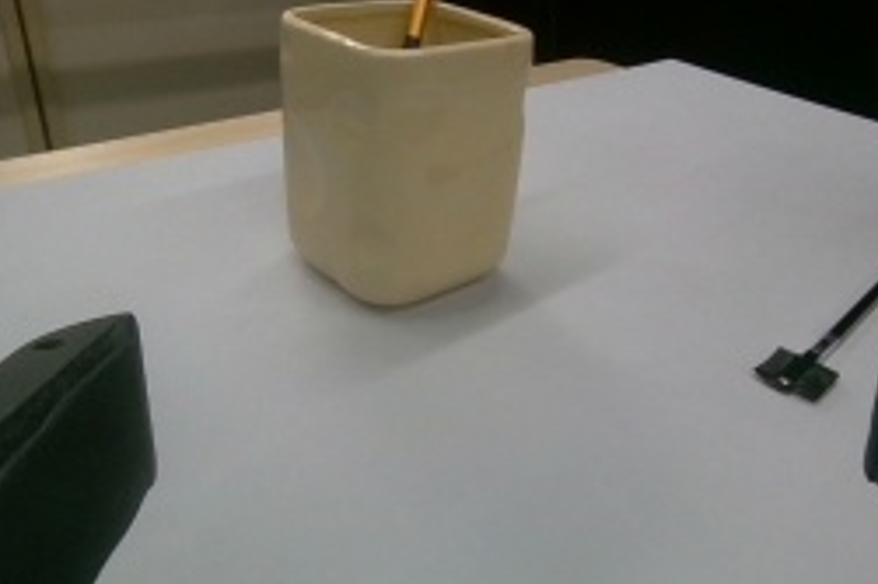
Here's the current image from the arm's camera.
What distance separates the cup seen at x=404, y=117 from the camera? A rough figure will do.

27 centimeters

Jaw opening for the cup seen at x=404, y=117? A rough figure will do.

10 centimeters

